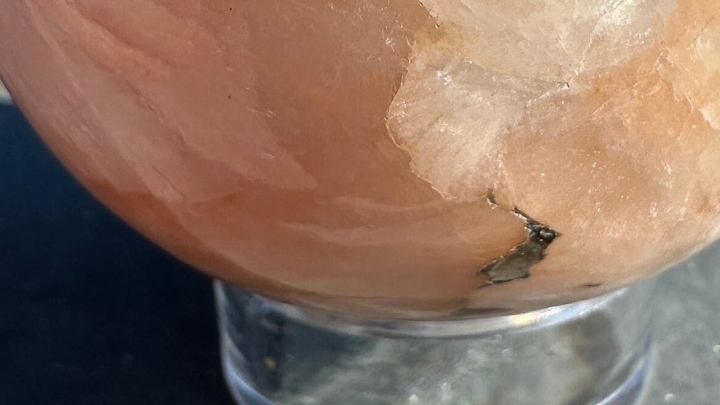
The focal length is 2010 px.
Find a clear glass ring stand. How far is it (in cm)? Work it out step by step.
Location: (438, 385)
Edge pixels: (227, 381), (641, 385)
Span in pixels = √((641 − 227)² + (385 − 381)²) = 414 px
Actual span ≈ 3.4 cm
Depth = focal length × actual span / span in pixels = 2010 × 3.4 / 414 = 16.5 cm
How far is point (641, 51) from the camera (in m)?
0.133
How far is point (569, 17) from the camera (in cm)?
13.1
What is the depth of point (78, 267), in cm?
18.8
